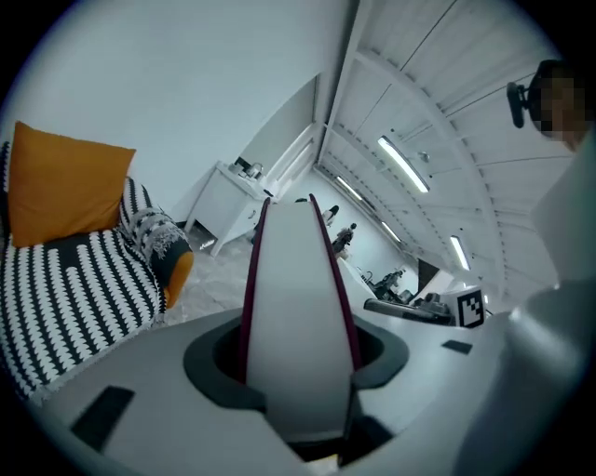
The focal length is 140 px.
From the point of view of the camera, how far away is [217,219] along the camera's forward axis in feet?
4.122

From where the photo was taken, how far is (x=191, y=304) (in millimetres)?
786

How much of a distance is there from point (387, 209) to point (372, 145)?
9.121 feet

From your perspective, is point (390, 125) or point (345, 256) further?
point (345, 256)

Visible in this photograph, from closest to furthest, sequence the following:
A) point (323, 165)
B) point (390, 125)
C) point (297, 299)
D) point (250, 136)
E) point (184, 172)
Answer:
point (297, 299) < point (184, 172) < point (250, 136) < point (390, 125) < point (323, 165)

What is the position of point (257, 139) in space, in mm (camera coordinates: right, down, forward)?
(-510, -1309, 1595)

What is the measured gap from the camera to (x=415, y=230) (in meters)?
3.797

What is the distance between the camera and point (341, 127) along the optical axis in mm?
2545

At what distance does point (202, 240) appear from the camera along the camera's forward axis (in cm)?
139.6

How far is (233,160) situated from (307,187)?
14.013 ft

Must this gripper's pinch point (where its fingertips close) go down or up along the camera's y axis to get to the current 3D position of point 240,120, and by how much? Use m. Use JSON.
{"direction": "up", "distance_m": 1.075}

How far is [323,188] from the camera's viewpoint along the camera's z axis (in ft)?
17.124

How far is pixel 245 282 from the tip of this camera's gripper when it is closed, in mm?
1449

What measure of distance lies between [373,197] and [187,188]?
5.082 m

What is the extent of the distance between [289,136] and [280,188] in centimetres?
211.1

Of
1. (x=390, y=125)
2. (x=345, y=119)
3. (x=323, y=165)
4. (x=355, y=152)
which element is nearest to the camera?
(x=390, y=125)

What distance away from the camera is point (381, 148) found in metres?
2.274

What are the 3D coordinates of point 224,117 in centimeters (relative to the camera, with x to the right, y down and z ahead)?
(-54.0, -92.1, 79.6)

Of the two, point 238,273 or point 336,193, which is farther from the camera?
point 336,193

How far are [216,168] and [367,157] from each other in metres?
3.010

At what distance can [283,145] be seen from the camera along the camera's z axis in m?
2.380

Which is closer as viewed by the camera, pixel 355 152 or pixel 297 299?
pixel 297 299

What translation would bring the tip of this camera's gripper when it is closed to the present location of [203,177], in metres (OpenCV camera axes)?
(-0.866, -0.624, 0.989)

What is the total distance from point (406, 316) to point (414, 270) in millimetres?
7274

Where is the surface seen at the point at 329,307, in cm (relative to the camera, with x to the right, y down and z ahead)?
(1.8, 3.9, 7.2)

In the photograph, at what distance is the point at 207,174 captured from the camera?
1116 mm

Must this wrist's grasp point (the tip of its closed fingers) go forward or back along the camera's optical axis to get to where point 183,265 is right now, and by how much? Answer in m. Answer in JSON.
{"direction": "forward", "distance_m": 0.356}
